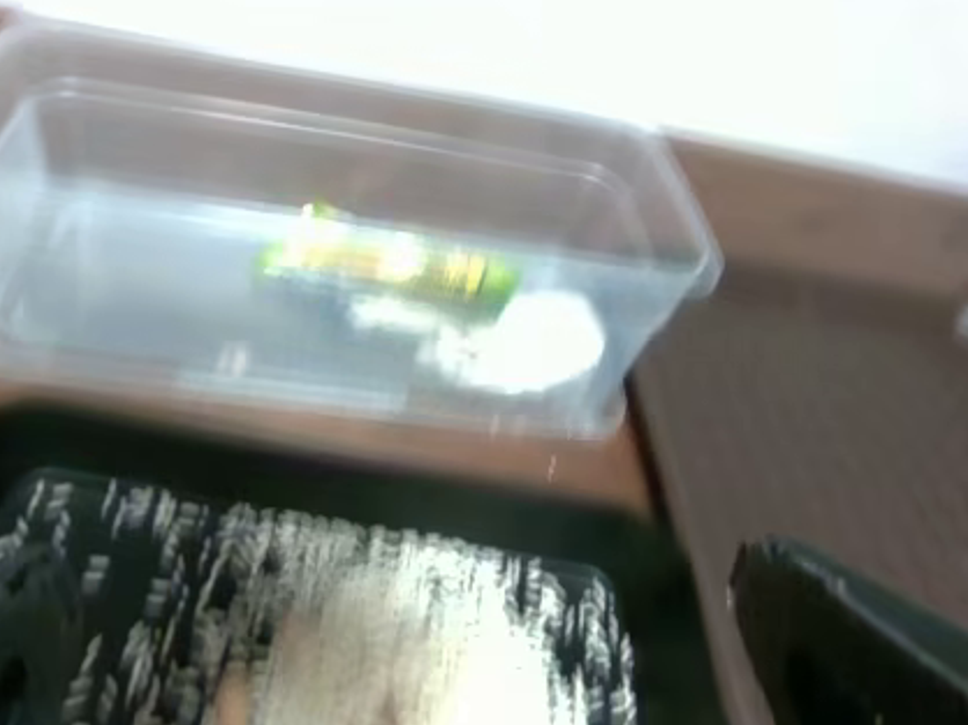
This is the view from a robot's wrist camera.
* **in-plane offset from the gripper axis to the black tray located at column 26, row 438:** Left by 140 millimeters, down by 94 millimeters
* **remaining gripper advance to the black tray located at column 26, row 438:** 161 millimeters
